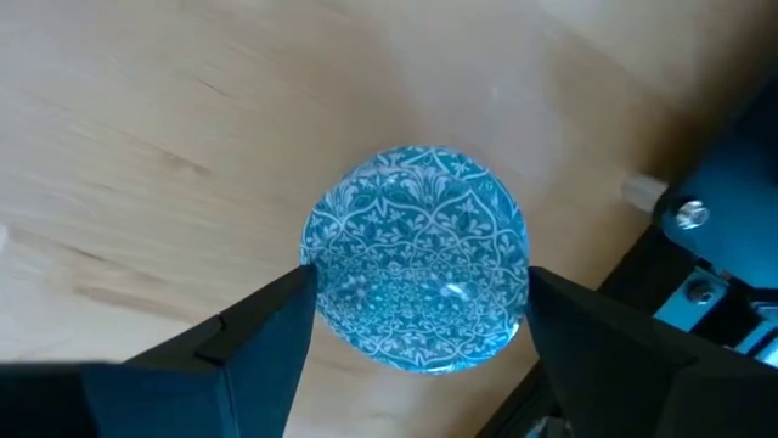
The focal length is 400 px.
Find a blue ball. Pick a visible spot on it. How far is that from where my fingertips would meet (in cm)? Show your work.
Where the fingertips would meet: at (425, 284), depth: about 10.9 cm
Blue ball: at (415, 258), depth: about 9.6 cm
Ahead = object depth - fingertip depth = 9.6 - 10.9 = -1.3 cm
Right of the fingertips: about -0.4 cm
Down from the fingertips: about -0.9 cm
Total distance = sqrt(ahead^2 + right^2 + down^2) = sqrt((-1.3)^2 + (-0.4)^2 + (-0.9)^2) = 1.6 cm
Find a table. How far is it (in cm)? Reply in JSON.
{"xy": [147, 134], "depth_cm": 12.2}
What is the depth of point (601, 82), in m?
0.130
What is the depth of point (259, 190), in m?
0.133
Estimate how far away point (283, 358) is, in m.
0.081
